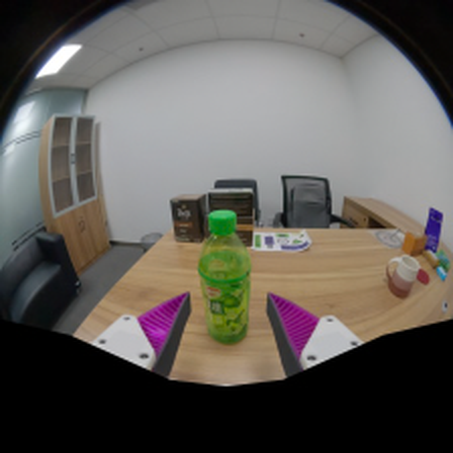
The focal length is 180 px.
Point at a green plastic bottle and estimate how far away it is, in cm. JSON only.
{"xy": [223, 265], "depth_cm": 18.1}
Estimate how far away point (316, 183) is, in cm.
126.6
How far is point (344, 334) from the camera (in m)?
0.063
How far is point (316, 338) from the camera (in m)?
0.068
